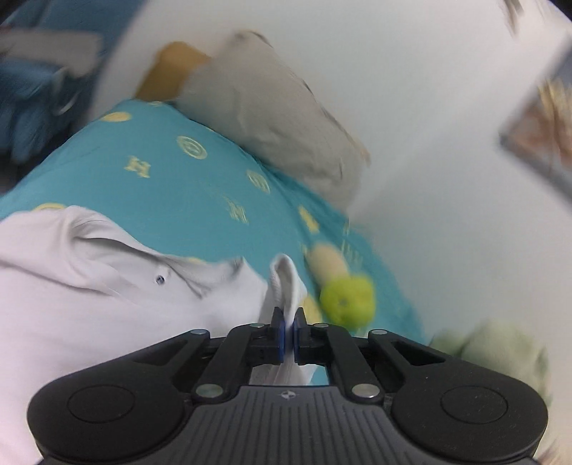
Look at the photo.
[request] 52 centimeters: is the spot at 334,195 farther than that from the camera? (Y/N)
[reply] Y
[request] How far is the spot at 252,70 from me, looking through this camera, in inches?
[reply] 24.1 inches
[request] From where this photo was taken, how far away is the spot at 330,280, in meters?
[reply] 0.507 meters
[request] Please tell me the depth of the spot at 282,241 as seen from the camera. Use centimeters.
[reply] 47.2 centimeters
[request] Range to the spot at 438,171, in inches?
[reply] 41.4 inches
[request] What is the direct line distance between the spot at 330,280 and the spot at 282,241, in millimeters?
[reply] 122 millimeters
